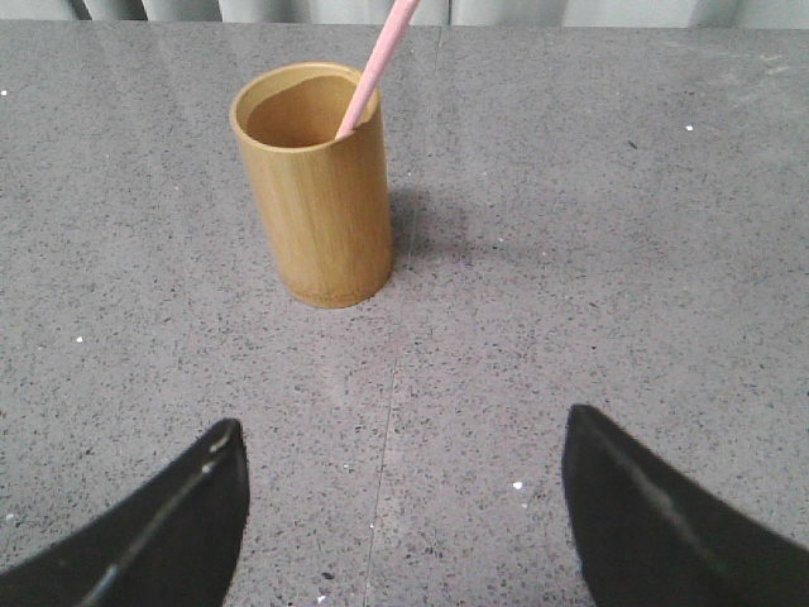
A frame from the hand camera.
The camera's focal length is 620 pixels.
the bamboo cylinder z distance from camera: 0.323 metres
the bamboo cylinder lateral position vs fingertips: 0.047 metres left
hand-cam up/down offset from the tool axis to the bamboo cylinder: 0.007 metres up
